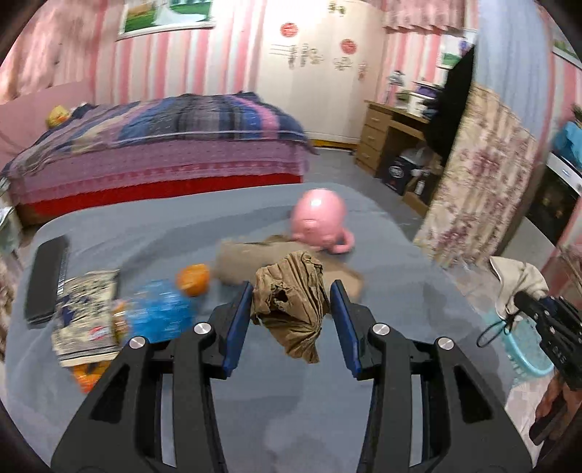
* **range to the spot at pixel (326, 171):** 201.6 centimetres.
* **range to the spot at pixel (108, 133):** 79.5 centimetres.
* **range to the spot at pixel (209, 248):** 29.7 centimetres.
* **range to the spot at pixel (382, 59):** 212.0 centimetres.
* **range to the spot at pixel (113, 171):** 85.9 centimetres.
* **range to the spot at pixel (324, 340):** 21.7 centimetres.
